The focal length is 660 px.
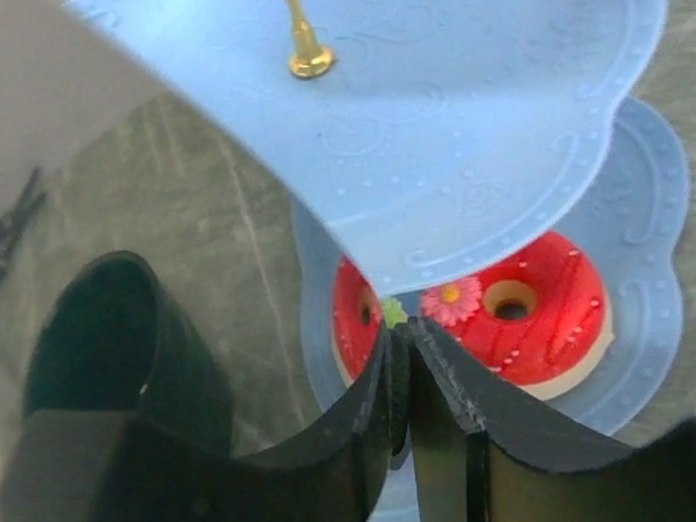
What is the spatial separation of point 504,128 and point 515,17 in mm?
48

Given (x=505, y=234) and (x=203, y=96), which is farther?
(x=203, y=96)

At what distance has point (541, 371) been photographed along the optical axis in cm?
22.3

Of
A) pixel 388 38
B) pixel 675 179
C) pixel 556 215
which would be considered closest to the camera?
pixel 556 215

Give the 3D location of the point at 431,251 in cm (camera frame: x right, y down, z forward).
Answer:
(2.0, -0.2, 15.8)

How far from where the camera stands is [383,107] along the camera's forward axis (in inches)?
7.76

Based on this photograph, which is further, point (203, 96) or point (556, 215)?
point (203, 96)

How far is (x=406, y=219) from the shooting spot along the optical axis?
168mm

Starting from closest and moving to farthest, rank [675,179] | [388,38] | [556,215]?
1. [556,215]
2. [388,38]
3. [675,179]

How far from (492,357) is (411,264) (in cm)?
8.3

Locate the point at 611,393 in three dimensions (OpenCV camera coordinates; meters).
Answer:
(0.091, 0.045, 0.230)

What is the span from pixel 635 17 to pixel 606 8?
0.012 metres

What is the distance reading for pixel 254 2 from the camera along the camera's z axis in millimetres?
236

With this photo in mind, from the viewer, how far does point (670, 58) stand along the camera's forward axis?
1.056 ft

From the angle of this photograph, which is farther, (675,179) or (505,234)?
(675,179)

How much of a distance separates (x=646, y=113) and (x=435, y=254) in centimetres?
17.8

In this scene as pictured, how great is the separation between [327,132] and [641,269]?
13.6 centimetres

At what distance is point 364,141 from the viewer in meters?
0.191

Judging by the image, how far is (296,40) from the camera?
208 mm

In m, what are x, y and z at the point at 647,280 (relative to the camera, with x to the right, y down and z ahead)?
(0.112, 0.007, 0.249)

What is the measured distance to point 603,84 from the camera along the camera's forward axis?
0.173 metres

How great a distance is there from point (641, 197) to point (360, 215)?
15.0 cm

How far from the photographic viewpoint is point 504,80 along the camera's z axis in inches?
7.52
